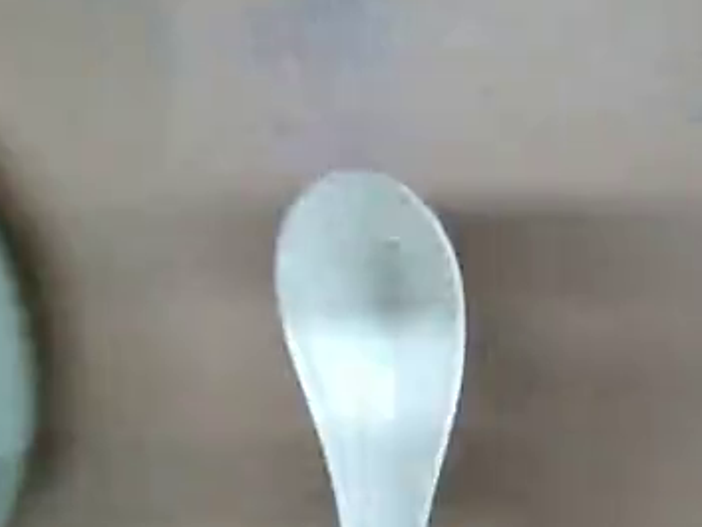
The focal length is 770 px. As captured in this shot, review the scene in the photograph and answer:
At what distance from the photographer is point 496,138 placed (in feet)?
0.842

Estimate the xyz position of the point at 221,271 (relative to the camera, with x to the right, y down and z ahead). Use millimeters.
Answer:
(-44, 3, 277)

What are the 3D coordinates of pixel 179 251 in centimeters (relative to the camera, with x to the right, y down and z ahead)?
(-5.9, -0.3, 27.7)

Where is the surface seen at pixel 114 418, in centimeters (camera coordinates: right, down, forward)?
(-8.7, 5.8, 29.2)

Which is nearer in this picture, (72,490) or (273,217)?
(273,217)

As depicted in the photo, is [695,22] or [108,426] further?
[108,426]

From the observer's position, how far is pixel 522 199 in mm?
259

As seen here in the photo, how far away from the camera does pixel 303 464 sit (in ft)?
0.936

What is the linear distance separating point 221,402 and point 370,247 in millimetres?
155

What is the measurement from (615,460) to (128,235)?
0.630ft

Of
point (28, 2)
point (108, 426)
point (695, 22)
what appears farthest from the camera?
point (108, 426)

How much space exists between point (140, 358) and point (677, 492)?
0.204m

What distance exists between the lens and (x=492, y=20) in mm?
251

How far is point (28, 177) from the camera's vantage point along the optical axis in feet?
0.919

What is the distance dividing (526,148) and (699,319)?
85 mm

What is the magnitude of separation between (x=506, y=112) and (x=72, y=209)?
0.152 meters

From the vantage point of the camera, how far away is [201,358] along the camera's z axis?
28.4 cm

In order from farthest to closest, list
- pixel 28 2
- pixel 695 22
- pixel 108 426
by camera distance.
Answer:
pixel 108 426, pixel 28 2, pixel 695 22

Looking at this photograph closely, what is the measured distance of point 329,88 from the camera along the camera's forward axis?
26.1cm

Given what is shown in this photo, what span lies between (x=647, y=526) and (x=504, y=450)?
0.207 feet

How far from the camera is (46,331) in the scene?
0.289 metres

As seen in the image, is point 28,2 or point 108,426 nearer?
point 28,2

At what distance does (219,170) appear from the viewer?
27.1 centimetres
